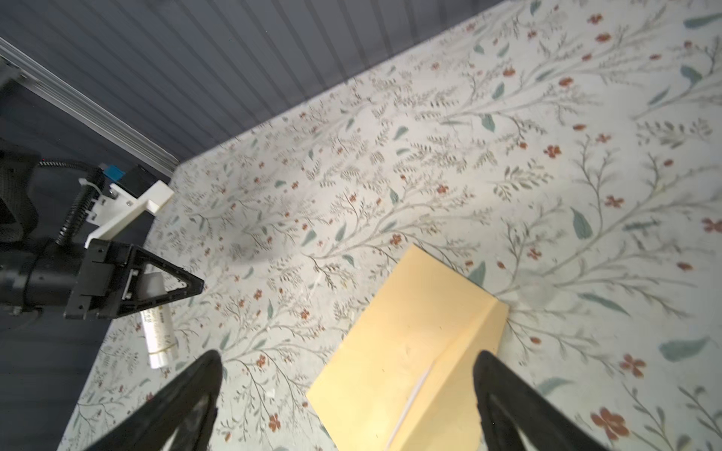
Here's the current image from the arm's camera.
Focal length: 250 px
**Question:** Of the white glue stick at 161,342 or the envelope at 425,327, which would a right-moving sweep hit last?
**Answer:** The envelope.

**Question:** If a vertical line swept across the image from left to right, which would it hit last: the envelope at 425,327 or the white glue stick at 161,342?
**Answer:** The envelope.

